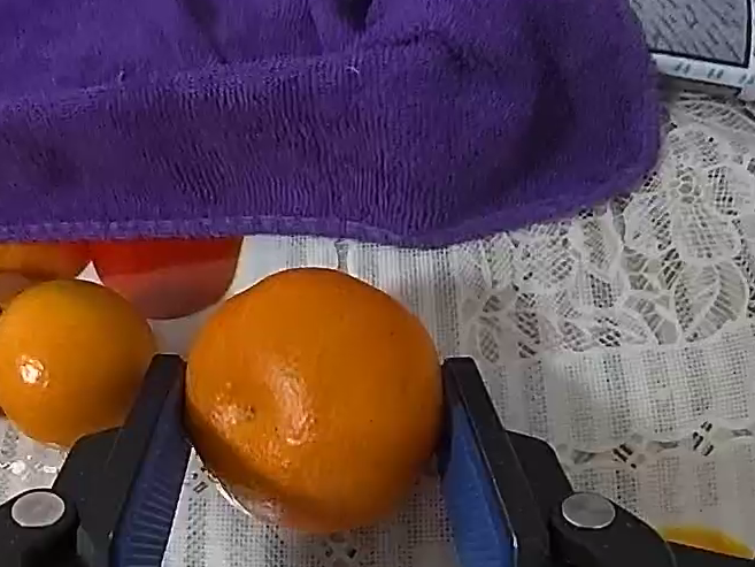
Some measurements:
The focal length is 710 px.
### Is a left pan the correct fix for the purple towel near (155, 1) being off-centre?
yes

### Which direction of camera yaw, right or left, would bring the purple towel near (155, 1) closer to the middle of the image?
left

